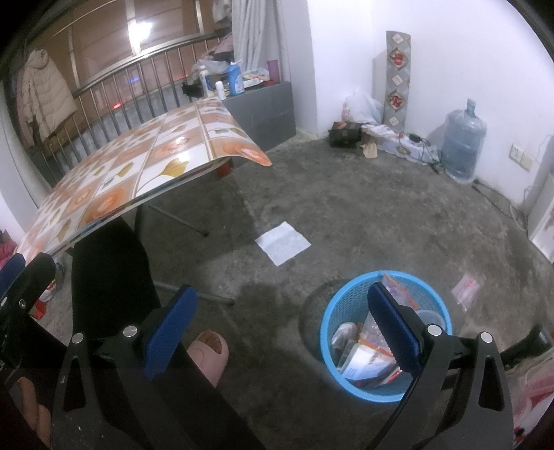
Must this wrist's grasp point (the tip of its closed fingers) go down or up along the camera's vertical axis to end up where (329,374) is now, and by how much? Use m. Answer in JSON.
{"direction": "down", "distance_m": 0.323}

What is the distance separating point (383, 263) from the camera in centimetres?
63.4

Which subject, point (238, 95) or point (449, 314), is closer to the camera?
point (449, 314)

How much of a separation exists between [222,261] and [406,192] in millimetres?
850

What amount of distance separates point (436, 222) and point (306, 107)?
3.475ft

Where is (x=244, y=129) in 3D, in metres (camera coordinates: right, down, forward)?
(-0.213, -0.545, 1.073)

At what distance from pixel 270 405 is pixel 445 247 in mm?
775

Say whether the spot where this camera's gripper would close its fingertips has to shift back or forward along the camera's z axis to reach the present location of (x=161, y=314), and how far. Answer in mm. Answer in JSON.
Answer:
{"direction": "back", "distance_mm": 54}

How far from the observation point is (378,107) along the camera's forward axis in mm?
1186

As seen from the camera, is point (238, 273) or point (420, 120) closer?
point (238, 273)

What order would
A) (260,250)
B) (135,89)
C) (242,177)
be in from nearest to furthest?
(260,250) → (242,177) → (135,89)

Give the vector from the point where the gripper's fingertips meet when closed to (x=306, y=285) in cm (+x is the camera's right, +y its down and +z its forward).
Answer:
(6.6, 13.2, 49.2)

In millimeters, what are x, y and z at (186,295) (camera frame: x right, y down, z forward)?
(-48, 33, 93)

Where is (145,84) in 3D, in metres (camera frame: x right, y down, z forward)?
(-1.487, -1.557, 1.534)

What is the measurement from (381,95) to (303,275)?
4.798ft

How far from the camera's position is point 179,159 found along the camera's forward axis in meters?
0.222

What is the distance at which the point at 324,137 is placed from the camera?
135.2 cm

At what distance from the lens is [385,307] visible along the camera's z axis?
8.7 centimetres

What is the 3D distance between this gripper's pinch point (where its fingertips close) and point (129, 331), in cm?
9.2

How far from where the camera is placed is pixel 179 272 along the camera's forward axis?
2.296 ft

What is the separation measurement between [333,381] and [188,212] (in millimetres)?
905

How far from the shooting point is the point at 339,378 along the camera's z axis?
0.258 meters

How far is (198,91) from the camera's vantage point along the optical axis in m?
1.452

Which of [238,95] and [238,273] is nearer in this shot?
[238,273]

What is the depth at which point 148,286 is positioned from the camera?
21.6cm

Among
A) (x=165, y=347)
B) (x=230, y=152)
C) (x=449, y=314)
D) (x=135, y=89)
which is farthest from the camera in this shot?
(x=135, y=89)

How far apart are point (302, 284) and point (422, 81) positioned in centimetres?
141.2
